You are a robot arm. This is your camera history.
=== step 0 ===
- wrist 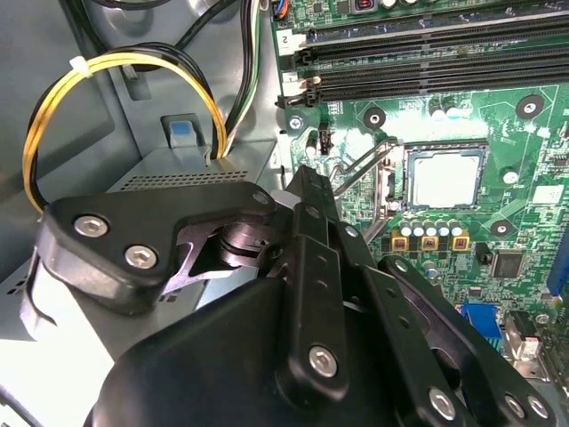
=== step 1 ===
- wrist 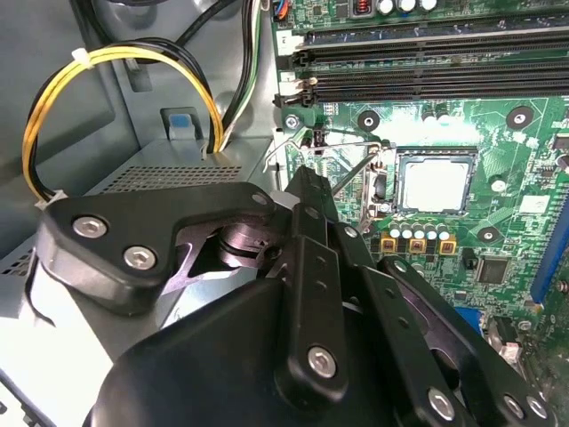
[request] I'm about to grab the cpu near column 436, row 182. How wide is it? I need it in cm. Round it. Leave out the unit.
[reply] 4
